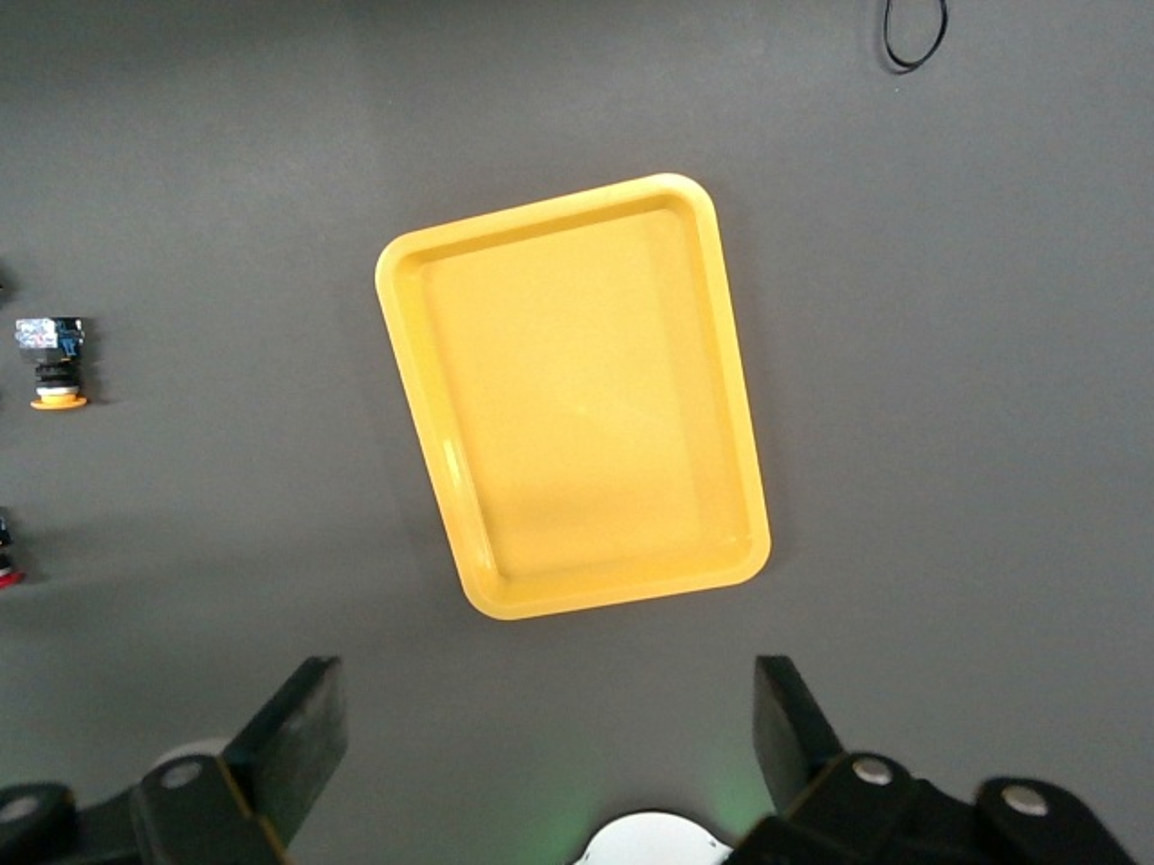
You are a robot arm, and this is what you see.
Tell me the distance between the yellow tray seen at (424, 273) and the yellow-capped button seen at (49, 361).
0.337 m
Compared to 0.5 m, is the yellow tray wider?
no
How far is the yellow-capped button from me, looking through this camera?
0.591 m
